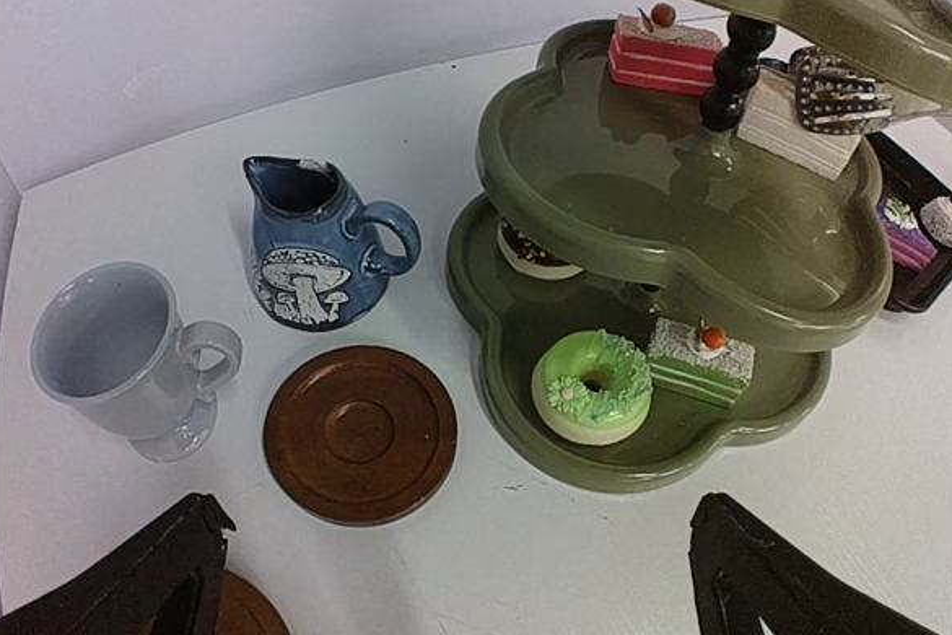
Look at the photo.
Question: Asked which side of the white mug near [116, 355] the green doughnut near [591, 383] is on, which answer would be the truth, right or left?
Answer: right

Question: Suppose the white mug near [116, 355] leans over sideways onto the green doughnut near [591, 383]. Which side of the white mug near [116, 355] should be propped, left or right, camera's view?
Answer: right

